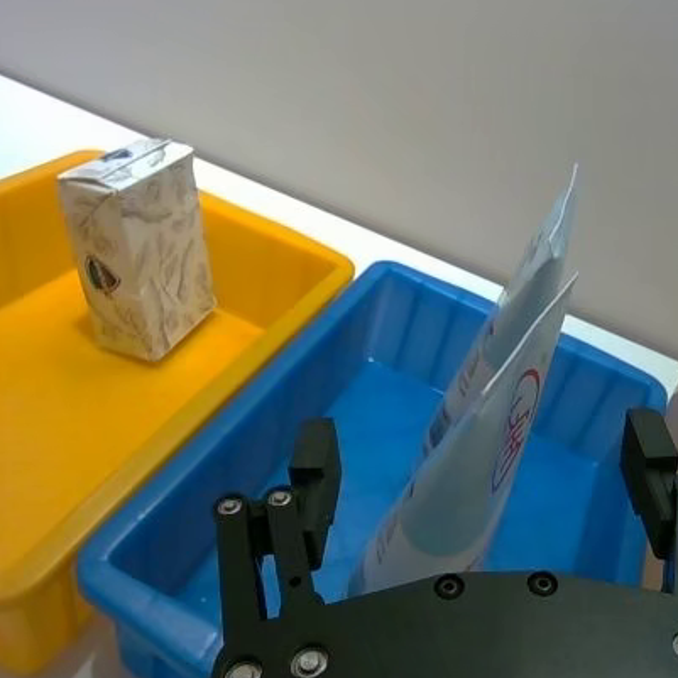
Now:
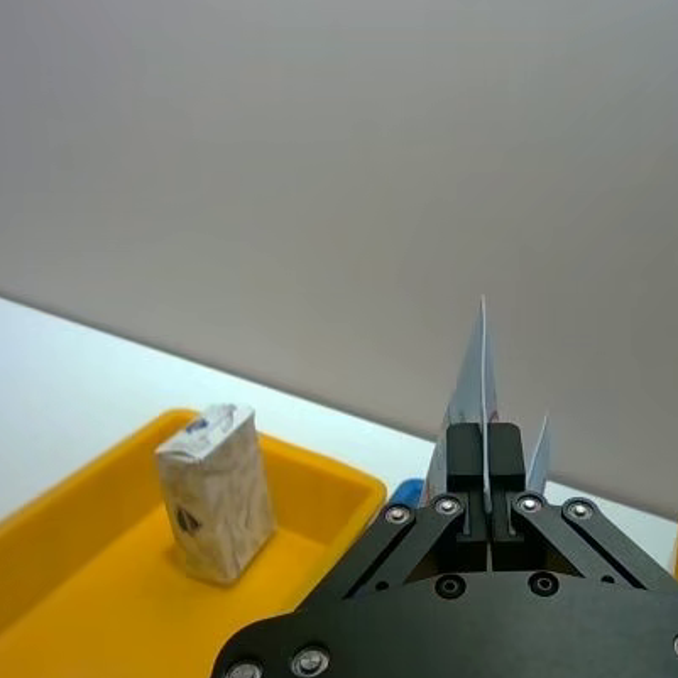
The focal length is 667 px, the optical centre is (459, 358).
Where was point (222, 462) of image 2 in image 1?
[148, 205]
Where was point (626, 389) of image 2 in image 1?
[635, 198]
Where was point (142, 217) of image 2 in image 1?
out of view
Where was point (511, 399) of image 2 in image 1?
[499, 201]
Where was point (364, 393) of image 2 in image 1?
[327, 181]
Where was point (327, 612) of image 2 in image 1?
on the gripper
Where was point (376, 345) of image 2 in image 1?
[345, 121]
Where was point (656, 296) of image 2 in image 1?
out of view
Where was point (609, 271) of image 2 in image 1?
[641, 43]
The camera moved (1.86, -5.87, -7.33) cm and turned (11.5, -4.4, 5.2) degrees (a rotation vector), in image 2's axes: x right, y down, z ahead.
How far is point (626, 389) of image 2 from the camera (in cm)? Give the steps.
Match in image 1: (635, 198)
Lens distortion: small
With the camera's turn undone = (635, 198) rotated by (-11.5, 4.4, -5.2) degrees = (676, 315)
Parallax in y = 315 - 389 = -74 px
Pixels from centre = 315 - 358 = -43 px
Depth = (focal length * move down - pixels from centre * move ahead) / parallax = (667 * (-5.87) - (-43) * (-7.33)) / (-74) = (-3915.29 - 315.19) / (-74) = -4230.48 / (-74) = 57.2 cm
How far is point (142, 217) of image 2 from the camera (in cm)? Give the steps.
Match in image 1: out of view, so can't triangulate
Estimated depth: about 63.7 cm
